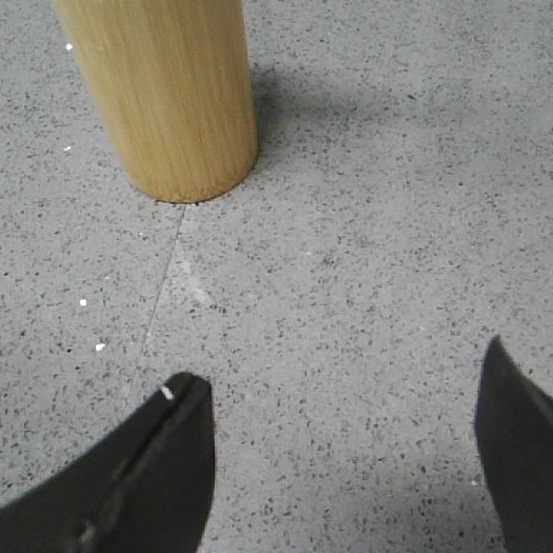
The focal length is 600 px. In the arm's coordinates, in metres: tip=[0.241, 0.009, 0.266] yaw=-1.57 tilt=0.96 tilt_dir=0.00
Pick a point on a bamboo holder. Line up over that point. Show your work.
Bamboo holder: at (157, 36)
Spot straight below the gripper: (350, 543)
Gap right in the picture ≈ -0.073 m
Gap up in the picture ≈ 0.171 m
Picture right, in the arm's axes = (cos(yaw), sin(yaw)) = (cos(-1.57), sin(-1.57)) = (0.001, -1.000)
Picture up, in the arm's axes = (-sin(yaw), cos(yaw)) = (1.000, 0.001)
Move = gap right × picture right + gap up × picture up = -0.073 × (0.001, -1.000) + 0.171 × (1.000, 0.001) = (0.171, 0.073) m
Target = tip + move = (0.241, 0.009) + (0.171, 0.073) = (0.412, 0.082) m
Length of the move = √(0.171² + 0.073²) = 0.186 m
Lined up before moving (within 0.02 m)? 0.186 ≥ 0.02, so no
